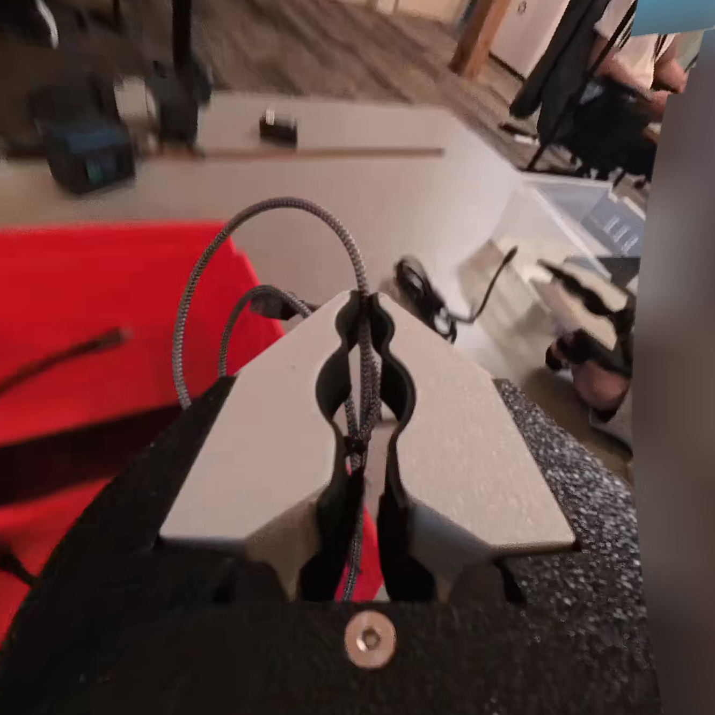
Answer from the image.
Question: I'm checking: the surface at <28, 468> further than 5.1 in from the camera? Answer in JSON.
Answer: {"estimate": true}

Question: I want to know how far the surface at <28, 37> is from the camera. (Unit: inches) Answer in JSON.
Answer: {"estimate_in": 71.6}

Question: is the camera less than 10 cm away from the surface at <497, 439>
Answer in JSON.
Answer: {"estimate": true}

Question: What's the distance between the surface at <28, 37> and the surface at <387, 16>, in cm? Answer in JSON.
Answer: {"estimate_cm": 326.5}

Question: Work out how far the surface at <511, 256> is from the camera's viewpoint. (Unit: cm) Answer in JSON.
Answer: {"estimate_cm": 58.3}

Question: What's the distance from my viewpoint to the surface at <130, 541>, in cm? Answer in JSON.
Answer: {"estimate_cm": 6.5}

